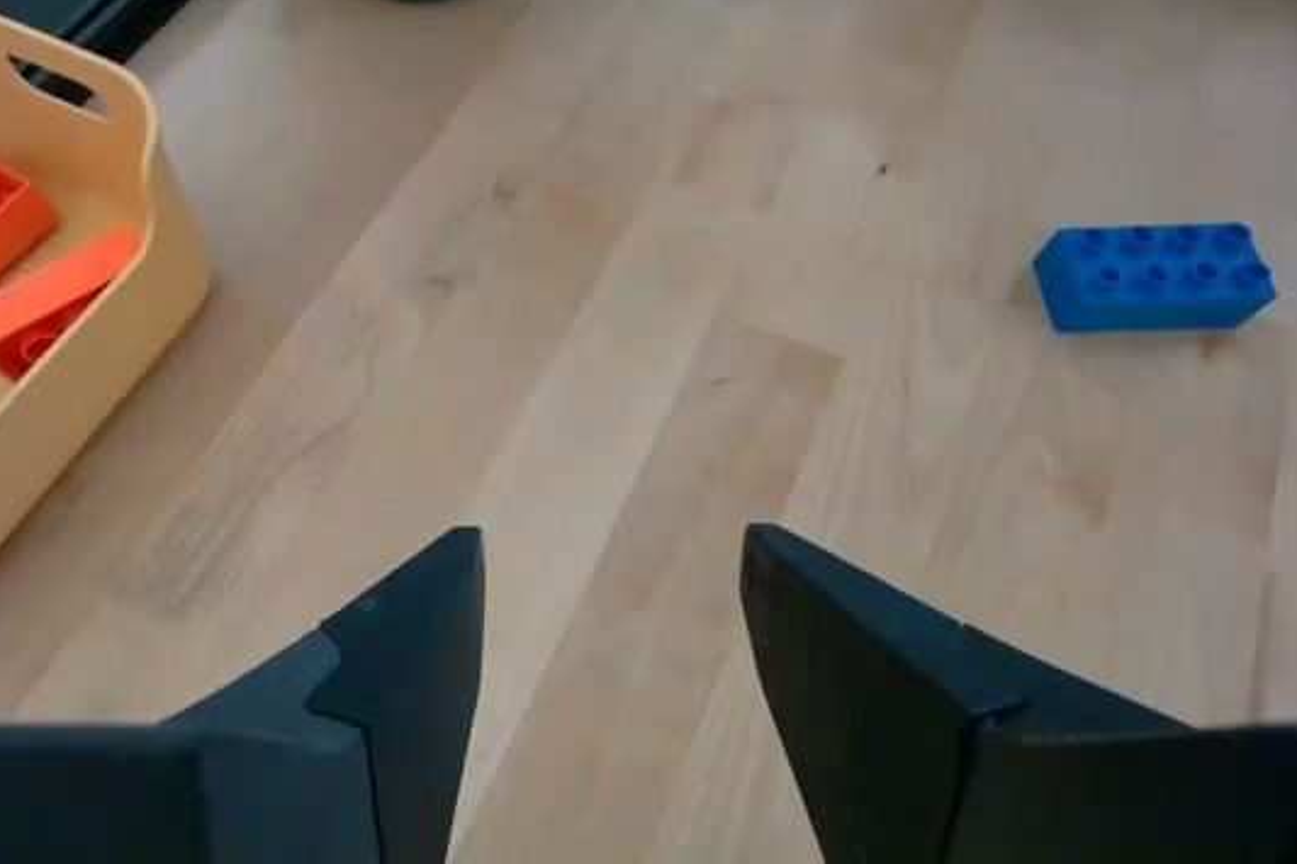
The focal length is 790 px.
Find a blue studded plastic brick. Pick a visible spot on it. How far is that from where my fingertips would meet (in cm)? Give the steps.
Where the fingertips would meet: at (615, 570), depth: about 11.0 cm
Blue studded plastic brick: at (1144, 278), depth: about 26.2 cm
Ahead = object depth - fingertip depth = 26.2 - 11.0 = 15.2 cm
Right of the fingertips: about 19.2 cm
Down from the fingertips: about -7.1 cm
Straight-line distance = sqrt(ahead^2 + right^2 + down^2) = sqrt(15.2^2 + 19.2^2 + (-7.1)^2) = 25.5 cm
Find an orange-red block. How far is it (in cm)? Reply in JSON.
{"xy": [13, 324], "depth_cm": 25.9}
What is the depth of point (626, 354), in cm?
28.3
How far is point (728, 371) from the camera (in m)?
0.278
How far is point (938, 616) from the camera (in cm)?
7.6
